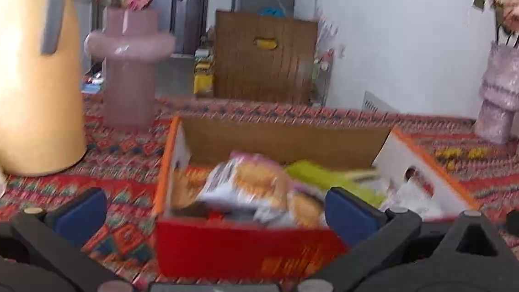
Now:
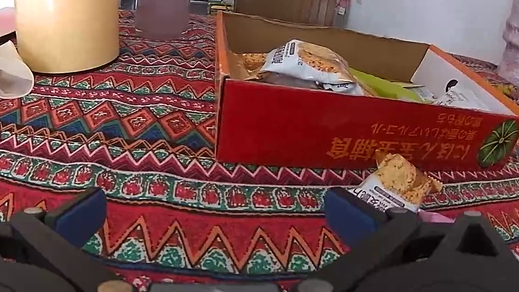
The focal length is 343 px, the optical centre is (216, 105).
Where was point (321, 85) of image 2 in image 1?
[253, 212]
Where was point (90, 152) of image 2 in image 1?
hidden
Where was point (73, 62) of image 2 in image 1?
[41, 164]
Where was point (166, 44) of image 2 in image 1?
[131, 139]
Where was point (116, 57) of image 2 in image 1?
[83, 157]
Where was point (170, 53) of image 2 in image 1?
[133, 150]
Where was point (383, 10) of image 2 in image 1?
[364, 65]
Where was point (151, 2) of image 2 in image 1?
[116, 96]
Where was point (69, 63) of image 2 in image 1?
[38, 165]
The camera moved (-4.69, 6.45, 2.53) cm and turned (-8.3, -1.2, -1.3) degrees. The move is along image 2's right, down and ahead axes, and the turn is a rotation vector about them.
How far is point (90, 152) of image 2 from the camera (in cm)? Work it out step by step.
In image 1: hidden, so can't triangulate
Depth by eye ≈ 25.0 cm
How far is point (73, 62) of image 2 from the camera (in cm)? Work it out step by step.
In image 1: (41, 164)
Lens distortion: too large to triangulate
Depth by eye ≈ 37.3 cm
